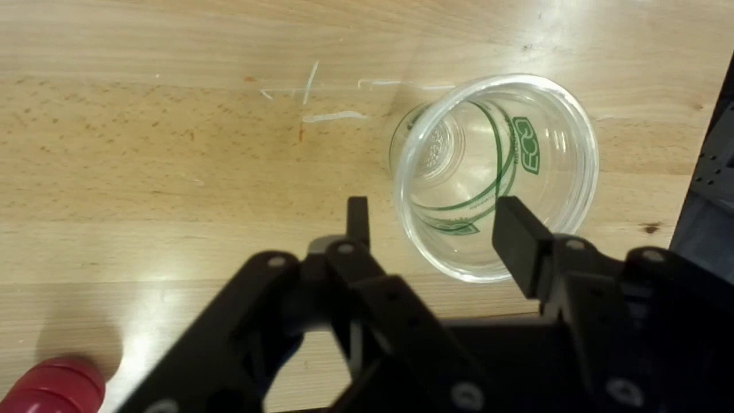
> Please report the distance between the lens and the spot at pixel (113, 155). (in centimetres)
25.4
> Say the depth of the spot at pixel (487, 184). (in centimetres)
29.6
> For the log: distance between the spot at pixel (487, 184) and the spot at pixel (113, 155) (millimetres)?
241
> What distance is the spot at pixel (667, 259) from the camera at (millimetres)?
116
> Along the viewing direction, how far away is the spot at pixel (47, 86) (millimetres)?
236
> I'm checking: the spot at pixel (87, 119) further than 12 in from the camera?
no
